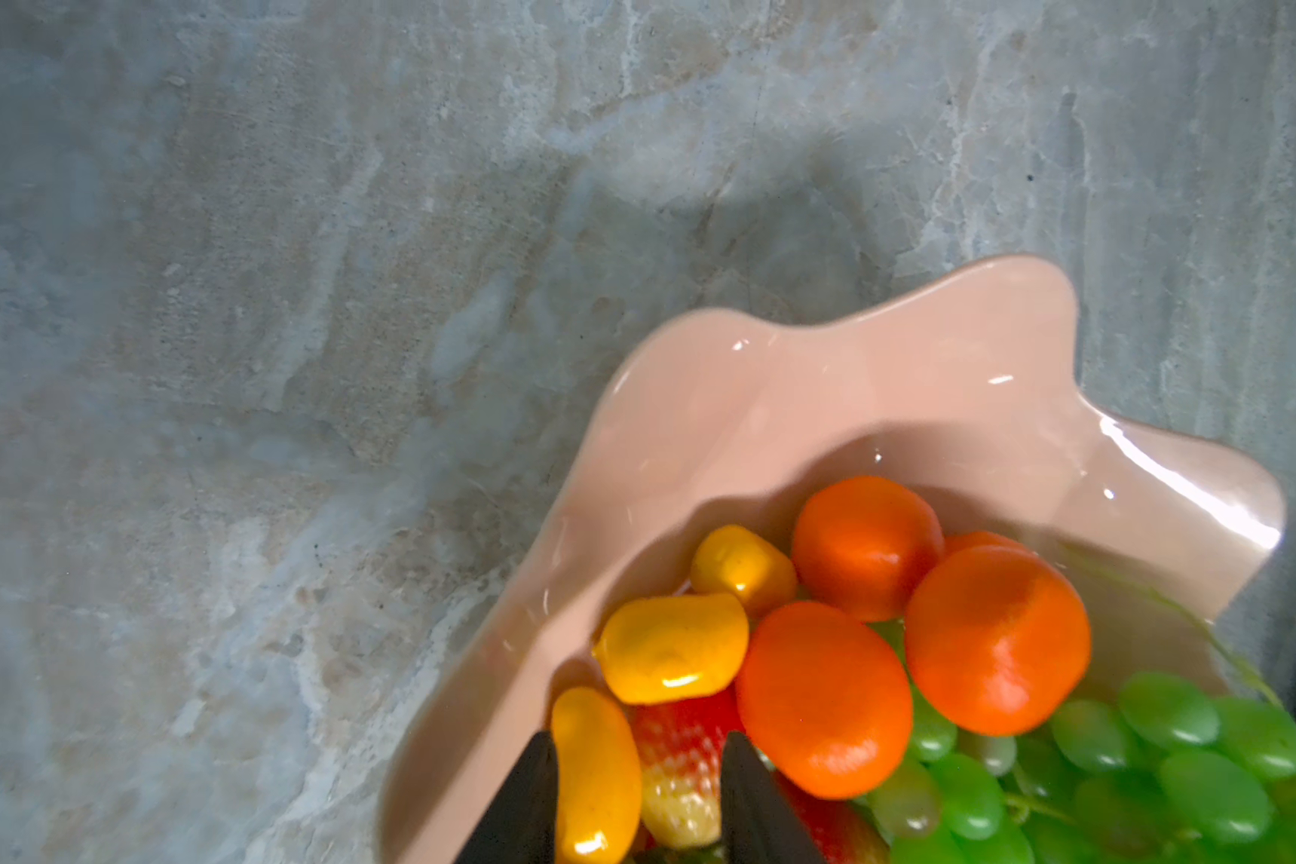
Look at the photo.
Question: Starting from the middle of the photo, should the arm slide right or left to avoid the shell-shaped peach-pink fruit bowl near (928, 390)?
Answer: left

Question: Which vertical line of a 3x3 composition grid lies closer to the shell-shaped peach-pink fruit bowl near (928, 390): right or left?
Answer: right

